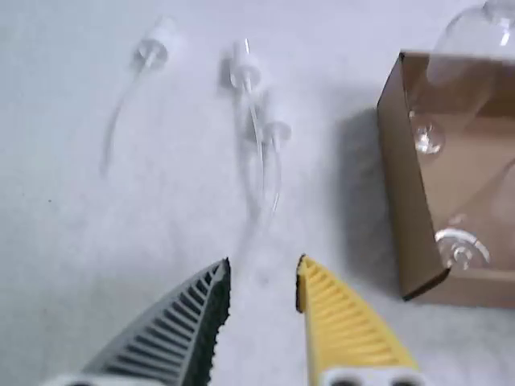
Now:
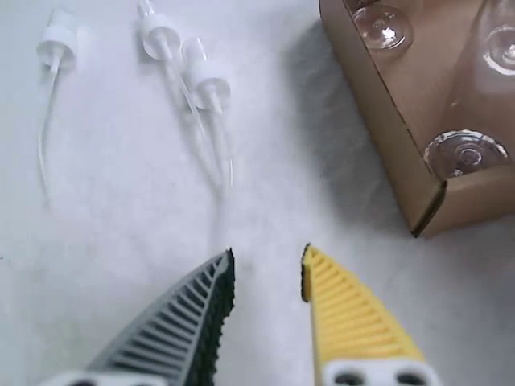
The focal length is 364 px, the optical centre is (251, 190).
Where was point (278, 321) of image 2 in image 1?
[274, 335]
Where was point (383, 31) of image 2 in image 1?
[422, 137]
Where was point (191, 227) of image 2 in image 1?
[223, 233]
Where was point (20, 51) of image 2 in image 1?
[119, 35]
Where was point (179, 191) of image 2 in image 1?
[222, 200]
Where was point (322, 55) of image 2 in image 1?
[368, 135]
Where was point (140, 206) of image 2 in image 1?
[186, 200]
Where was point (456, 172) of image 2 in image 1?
[449, 263]
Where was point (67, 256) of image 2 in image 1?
[110, 219]
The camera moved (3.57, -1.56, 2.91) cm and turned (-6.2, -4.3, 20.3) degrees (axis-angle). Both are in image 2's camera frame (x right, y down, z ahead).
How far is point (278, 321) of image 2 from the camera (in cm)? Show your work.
Match in image 1: (274, 335)
Lens distortion: small
Without the rotation = (274, 335) rotated by (6.2, 4.3, -20.3) degrees = (341, 272)
Parallax in x = 341 - 278 = 63 px
Pixels from centre = 341 - 251 = 90 px
Depth = (focal length · move right - pixels from centre · move ahead) / parallax = (364 · 3.57 - 90 · 2.91) / 63 = (1299.48 - 261.9) / 63 = 1037.58 / 63 = 16.5 cm
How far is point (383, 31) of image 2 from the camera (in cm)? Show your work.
Match in image 1: (422, 137)
Lens distortion: small
Without the rotation = (422, 137) rotated by (6.2, 4.3, -20.3) degrees = (423, 28)
Parallax in x = 423 - 383 = 40 px
Pixels from centre = 423 - 251 = 172 px
Depth = (focal length · move right - pixels from centre · move ahead) / parallax = (364 · 3.57 - 172 · 2.91) / 40 = (1299.48 - 500.52) / 40 = 798.96 / 40 = 20.0 cm
